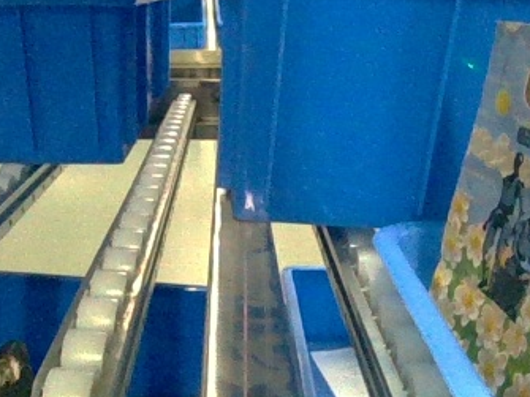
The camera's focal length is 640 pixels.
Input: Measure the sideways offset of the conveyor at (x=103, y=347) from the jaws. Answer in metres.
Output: Left: 0.081 m
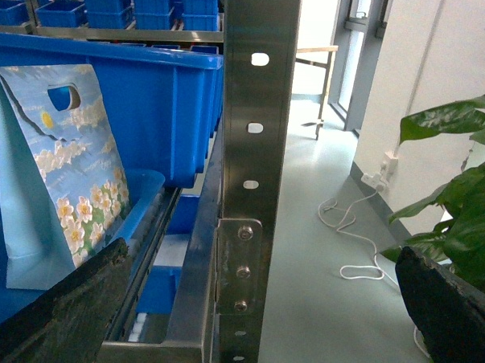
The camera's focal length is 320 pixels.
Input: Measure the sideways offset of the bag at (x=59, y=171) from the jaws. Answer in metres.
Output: Left: 0.133 m
